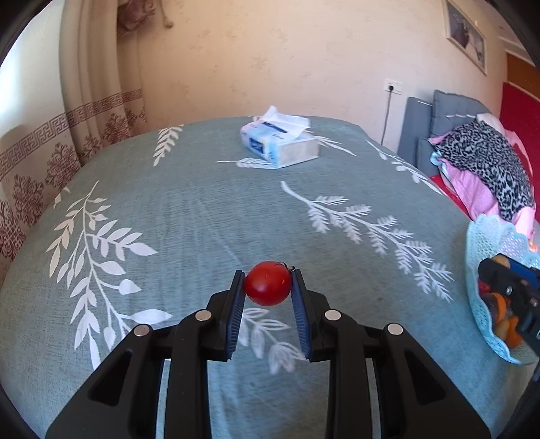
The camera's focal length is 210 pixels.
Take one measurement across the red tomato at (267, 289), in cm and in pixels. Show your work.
Physical span ≈ 2.6 cm
Edge pixels: (267, 261), (267, 306)
Span in the image = 306 - 261 = 45 px
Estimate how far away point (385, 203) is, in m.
0.274
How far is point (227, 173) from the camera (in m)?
0.319
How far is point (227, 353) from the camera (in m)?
0.063
